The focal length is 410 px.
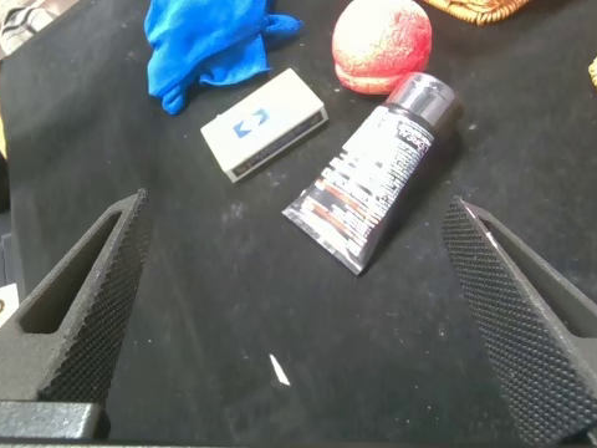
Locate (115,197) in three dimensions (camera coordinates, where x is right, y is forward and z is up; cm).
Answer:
(-18.0, 38.2, 2.6)

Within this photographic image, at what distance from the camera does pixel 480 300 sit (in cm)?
10.9

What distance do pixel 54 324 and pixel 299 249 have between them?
0.702 ft

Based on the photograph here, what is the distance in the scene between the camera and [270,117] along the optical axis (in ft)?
1.111

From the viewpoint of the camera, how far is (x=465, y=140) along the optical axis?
0.287 metres

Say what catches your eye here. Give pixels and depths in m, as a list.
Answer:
- fruit [382, 44]: 0.284 m
- tube [376, 168]: 0.266 m

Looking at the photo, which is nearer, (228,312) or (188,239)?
(228,312)

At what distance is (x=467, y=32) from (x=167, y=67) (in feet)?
0.902

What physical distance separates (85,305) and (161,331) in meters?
0.231

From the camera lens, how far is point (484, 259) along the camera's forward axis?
0.107m

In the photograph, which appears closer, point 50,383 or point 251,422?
point 50,383

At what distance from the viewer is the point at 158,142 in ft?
1.311

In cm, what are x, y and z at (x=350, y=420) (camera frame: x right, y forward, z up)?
(2.9, 22.7, -11.0)

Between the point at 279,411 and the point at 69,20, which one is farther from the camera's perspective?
the point at 69,20

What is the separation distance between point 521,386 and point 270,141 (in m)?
0.267

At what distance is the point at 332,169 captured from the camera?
28.6cm

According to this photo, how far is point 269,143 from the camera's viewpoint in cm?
32.7

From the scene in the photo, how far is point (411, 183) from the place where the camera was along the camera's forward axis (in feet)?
0.882
